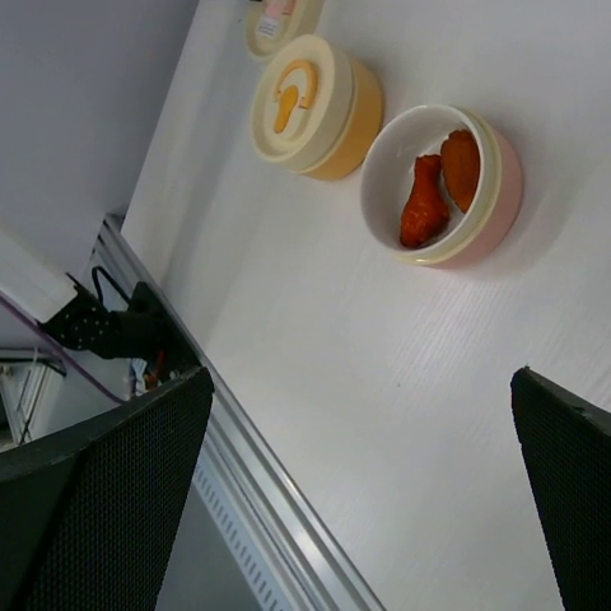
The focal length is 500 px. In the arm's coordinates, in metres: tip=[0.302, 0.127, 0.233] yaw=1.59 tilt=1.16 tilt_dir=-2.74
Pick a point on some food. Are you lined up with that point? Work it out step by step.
Food: pixel (432, 190)
Where the gripper would land if lowered vertically: (583, 380)
Gap right in the picture ≈ -0.090 m
Gap up in the picture ≈ 0.140 m
Picture right, in the arm's axes = (cos(yaw), sin(yaw)) = (cos(1.59), sin(1.59)) = (-0.019, 1.000)
Picture up, in the arm's axes = (-sin(yaw), cos(yaw)) = (-1.000, -0.019)
Move = gap right × picture right + gap up × picture up = -0.090 × (-0.019, 1.000) + 0.140 × (-1.000, -0.019) = (-0.138, -0.093) m
New position = tip + move = (0.302, 0.127) + (-0.138, -0.093) = (0.164, 0.034) m
Length of the move = √((-0.138)² + (-0.093)²) = 0.166 m
Lined up (within 0.02 m)? 0.166 ≥ 0.02, so no
